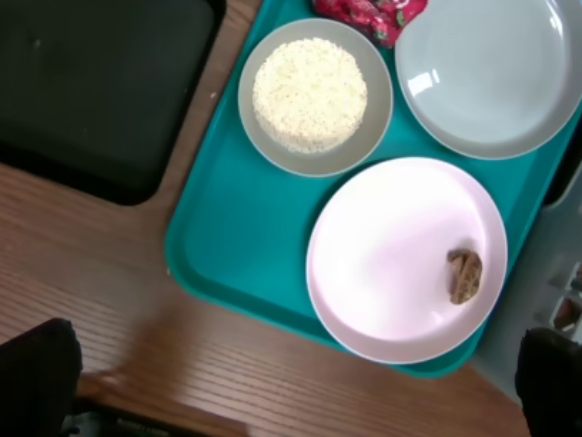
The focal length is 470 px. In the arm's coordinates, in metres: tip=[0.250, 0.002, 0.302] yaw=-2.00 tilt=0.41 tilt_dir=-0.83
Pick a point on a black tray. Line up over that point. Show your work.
Black tray: pixel (13, 52)
Spot straight below the gripper: (237, 190)
Offset right in the image ≈ -0.177 m
Offset up in the image ≈ 0.110 m
Image right, in the arm's axes = (cos(yaw), sin(yaw)) = (cos(-2.00), sin(-2.00)) = (-0.416, -0.909)
Image up, in the arm's axes = (-sin(yaw), cos(yaw)) = (0.909, -0.416)
Move = offset right × image right + offset up × image up = -0.177 × (-0.416, -0.909) + 0.110 × (0.909, -0.416) = (0.174, 0.115) m
New position = tip + move = (0.250, 0.002) + (0.174, 0.115) = (0.424, 0.117) m
Length of the move = √(0.174² + 0.115²) = 0.209 m
Lined up before the move (within 0.02 m)? 0.209 ≥ 0.02, so no
